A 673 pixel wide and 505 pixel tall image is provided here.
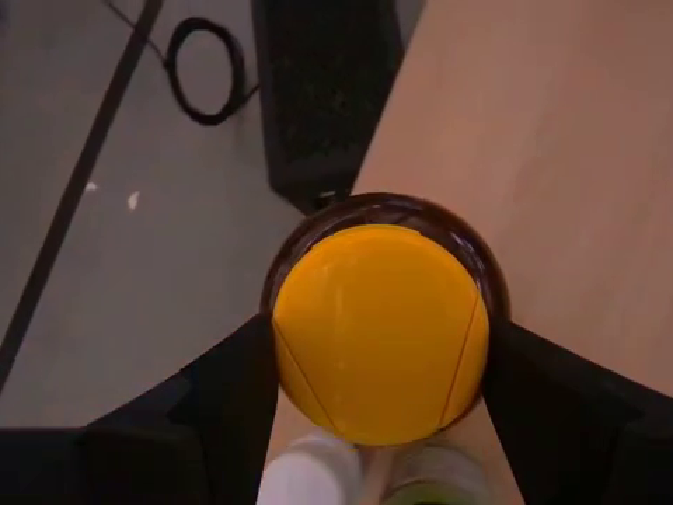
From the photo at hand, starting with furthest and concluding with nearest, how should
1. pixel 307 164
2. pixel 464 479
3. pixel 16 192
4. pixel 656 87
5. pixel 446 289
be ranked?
pixel 16 192 → pixel 307 164 → pixel 656 87 → pixel 464 479 → pixel 446 289

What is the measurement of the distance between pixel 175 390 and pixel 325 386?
0.116ft

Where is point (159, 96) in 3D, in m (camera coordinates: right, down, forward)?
(-0.570, -0.502, 1.458)

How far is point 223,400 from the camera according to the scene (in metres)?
0.067

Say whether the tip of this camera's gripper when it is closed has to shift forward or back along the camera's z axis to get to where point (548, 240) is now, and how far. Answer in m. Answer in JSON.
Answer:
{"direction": "forward", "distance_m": 0.107}

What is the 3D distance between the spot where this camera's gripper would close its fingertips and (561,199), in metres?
0.153

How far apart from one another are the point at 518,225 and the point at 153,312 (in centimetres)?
129.2

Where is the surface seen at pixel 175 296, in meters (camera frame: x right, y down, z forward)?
(-0.469, 0.129, 1.325)

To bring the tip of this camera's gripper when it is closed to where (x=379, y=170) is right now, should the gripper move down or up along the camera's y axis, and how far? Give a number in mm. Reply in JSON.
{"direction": "up", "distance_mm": 63}

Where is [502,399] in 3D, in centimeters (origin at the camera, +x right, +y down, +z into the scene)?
(3.3, 2.9, 9.0)

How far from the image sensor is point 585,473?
0.065 meters

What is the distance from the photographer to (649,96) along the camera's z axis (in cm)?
21.7

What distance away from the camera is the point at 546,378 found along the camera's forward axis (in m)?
0.074

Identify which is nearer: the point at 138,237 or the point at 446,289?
the point at 446,289

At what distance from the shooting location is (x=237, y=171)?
134.8 cm

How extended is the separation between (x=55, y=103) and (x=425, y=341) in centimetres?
183.2

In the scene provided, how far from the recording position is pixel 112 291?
4.514 feet

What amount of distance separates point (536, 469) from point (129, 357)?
1.431 m

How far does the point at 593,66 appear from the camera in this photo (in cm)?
22.5

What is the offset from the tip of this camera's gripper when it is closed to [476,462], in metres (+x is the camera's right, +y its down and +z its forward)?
(0.053, 0.076, 0.096)

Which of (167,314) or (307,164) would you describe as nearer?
(307,164)

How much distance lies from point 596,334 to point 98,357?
144.2 cm

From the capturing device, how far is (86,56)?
5.081ft

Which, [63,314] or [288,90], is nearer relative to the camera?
[288,90]

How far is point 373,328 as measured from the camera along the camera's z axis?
91 mm

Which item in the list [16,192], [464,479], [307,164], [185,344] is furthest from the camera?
[16,192]

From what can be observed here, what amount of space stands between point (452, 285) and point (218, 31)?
143.6 cm
